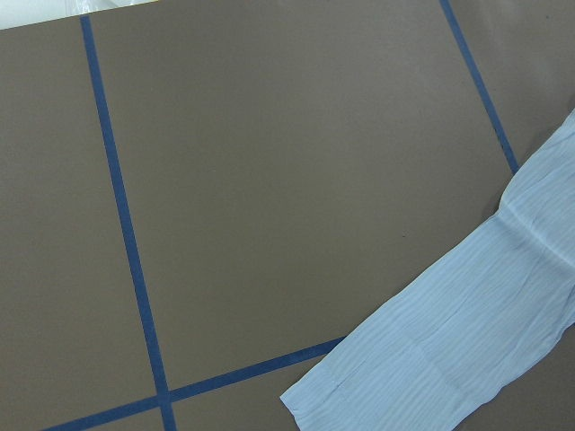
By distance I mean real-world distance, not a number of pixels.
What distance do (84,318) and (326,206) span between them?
24.7 centimetres

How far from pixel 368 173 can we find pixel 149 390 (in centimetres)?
29.1

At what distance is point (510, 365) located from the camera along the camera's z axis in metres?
0.40

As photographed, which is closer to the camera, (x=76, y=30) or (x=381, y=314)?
(x=381, y=314)

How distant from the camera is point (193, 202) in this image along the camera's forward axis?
0.41m

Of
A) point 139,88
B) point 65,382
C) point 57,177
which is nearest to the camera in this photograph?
point 65,382

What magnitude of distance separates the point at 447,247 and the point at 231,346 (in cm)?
23.3

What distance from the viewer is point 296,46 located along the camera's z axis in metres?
0.46

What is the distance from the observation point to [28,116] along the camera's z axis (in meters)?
0.42

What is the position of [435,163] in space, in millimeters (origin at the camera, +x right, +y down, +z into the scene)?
(155, -57, 440)

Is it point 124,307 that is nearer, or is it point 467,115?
point 124,307

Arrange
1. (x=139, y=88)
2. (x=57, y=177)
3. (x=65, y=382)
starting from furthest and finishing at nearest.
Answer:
(x=139, y=88) > (x=57, y=177) > (x=65, y=382)

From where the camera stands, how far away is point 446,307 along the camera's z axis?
404 millimetres

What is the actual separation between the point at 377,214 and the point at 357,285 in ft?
0.25

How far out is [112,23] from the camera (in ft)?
1.47

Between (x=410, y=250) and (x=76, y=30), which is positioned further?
(x=76, y=30)

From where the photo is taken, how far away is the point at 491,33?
48.5cm

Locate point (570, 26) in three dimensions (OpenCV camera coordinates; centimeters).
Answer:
(34.0, -23.0, 49.8)

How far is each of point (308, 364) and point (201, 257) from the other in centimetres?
14.0

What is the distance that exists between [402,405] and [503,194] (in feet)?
0.77

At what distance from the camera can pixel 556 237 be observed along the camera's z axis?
0.43m

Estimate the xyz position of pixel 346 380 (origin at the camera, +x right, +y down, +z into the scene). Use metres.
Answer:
(0.053, 0.148, 0.380)

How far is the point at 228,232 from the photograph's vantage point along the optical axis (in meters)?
0.41
